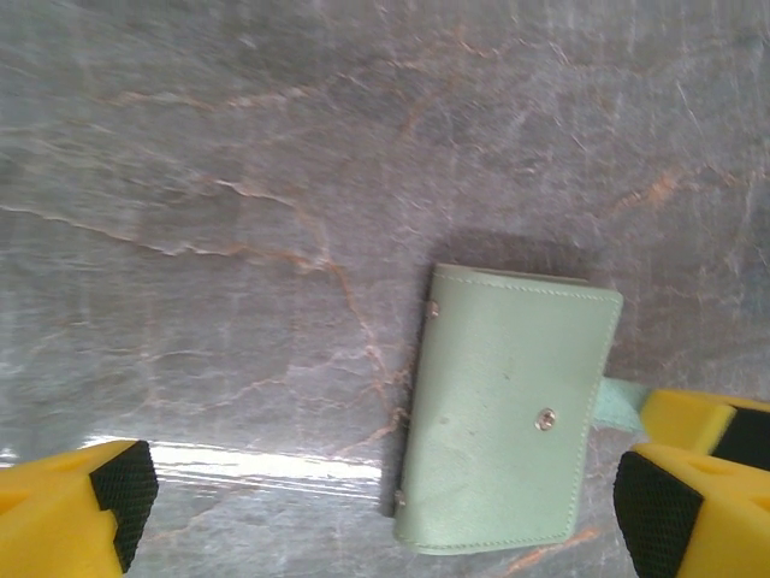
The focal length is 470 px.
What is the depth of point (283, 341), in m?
0.16
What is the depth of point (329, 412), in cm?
16.8
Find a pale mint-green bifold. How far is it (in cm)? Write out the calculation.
Location: (511, 388)
Edges: (507, 547), (548, 277)
Apparent size = √((548 - 507)² + (547 - 277)²) = 273 px
Real size ≈ 10.9 cm
Depth = focal length · real size / apparent size = 470 · 10.9 / 273 = 18.8 cm
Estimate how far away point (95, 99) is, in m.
0.13
